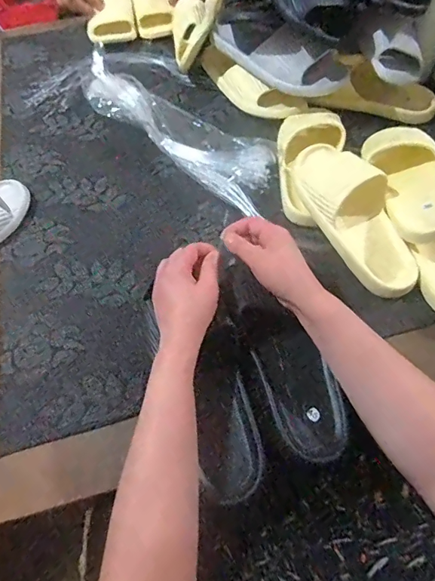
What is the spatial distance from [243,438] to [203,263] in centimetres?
18.9

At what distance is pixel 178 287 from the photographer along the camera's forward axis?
468 millimetres

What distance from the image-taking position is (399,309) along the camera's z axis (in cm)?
56.9

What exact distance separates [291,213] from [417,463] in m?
0.342

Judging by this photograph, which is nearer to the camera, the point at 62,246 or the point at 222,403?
the point at 222,403

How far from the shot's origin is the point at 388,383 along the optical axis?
0.447 metres

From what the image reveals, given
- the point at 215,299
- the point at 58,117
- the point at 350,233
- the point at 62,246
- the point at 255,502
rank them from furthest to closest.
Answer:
1. the point at 58,117
2. the point at 62,246
3. the point at 350,233
4. the point at 215,299
5. the point at 255,502

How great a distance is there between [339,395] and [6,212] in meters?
0.518

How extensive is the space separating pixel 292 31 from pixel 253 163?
206 millimetres

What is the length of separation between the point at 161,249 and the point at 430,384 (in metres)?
0.373

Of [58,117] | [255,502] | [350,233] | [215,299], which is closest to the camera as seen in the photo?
[255,502]

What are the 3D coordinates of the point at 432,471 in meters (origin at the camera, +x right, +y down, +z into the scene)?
(0.195, 0.162, 0.416)

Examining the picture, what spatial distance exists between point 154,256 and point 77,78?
444mm

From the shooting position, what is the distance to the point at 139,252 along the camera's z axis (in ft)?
2.016

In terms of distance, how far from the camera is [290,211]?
2.031 ft

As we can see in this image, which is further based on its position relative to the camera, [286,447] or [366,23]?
[366,23]

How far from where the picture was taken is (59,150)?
0.720 m

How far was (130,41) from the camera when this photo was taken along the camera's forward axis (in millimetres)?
871

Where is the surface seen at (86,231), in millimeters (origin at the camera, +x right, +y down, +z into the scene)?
(-195, -89, 632)

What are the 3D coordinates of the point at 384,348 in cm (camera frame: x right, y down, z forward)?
(17.2, 5.8, 45.7)

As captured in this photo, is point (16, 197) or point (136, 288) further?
point (16, 197)

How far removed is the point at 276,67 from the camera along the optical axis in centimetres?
65.3

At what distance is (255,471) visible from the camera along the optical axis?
1.475 ft
